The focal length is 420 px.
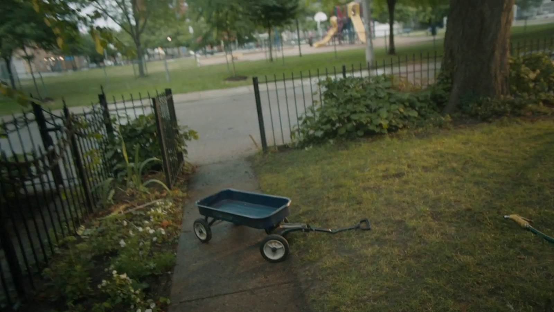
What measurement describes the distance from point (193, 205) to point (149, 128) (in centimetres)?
169

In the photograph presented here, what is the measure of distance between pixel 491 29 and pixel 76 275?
733 cm

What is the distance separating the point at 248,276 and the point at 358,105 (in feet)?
14.7

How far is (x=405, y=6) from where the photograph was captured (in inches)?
1277

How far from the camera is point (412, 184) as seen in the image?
16.7ft

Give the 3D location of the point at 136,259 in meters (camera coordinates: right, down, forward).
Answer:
(-1.30, 0.96, 3.90)

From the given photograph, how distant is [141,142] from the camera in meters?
6.51

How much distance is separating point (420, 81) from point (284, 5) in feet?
40.0

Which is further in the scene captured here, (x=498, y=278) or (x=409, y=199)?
(x=409, y=199)

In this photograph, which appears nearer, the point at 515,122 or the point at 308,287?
the point at 308,287

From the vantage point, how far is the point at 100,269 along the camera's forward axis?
400cm

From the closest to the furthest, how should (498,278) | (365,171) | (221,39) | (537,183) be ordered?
1. (498,278)
2. (537,183)
3. (365,171)
4. (221,39)

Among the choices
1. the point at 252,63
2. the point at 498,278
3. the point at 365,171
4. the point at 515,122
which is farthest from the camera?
the point at 252,63

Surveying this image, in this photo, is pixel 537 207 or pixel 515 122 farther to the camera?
pixel 515 122

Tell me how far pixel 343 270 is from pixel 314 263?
289 millimetres

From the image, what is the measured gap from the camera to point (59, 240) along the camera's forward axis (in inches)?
179

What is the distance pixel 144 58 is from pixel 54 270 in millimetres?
15310

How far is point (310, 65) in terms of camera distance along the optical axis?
76.3 ft

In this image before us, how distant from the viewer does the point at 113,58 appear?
6.70 meters

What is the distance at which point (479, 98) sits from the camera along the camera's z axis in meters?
7.59

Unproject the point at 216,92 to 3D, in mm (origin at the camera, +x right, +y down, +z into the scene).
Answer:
(-2646, -2798, 18469)

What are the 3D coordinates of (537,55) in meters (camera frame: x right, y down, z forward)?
(5.07, -1.95, 8.19)

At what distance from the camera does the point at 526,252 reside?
341 centimetres
